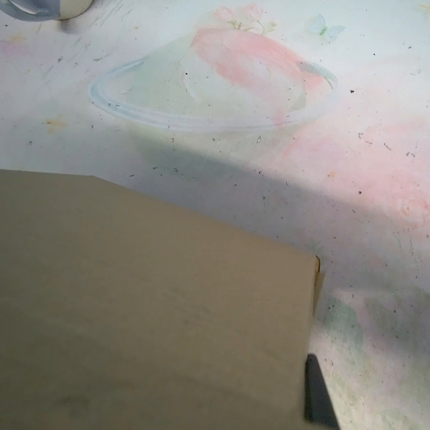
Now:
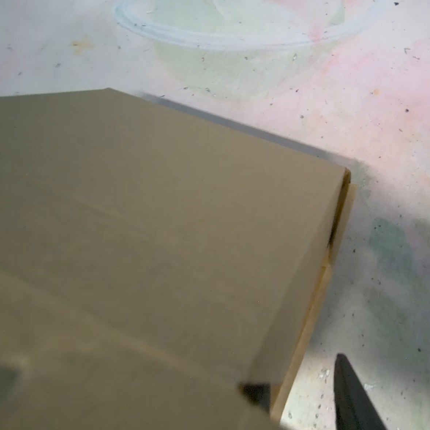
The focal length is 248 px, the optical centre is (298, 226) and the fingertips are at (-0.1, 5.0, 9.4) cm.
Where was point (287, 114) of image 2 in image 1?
[250, 195]
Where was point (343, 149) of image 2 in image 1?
[301, 230]
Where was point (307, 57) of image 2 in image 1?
[270, 140]
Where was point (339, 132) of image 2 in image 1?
[298, 213]
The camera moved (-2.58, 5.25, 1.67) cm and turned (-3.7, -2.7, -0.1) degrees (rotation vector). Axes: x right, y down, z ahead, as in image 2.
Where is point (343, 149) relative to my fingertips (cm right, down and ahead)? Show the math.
In image 1: (301, 230)
Lens distortion: small, but non-square pixels can throw off triangulation
Depth ≈ 22.1 cm
Right of the camera ≈ 4.0 cm
Down from the camera ≈ -6.4 cm
From the fingertips = (right, down, depth) − fingertips = (4.0, -6.4, 22.1) − (-0.1, 5.0, 9.4) = (4.1, -11.4, 12.7) cm
Between the fingers? no
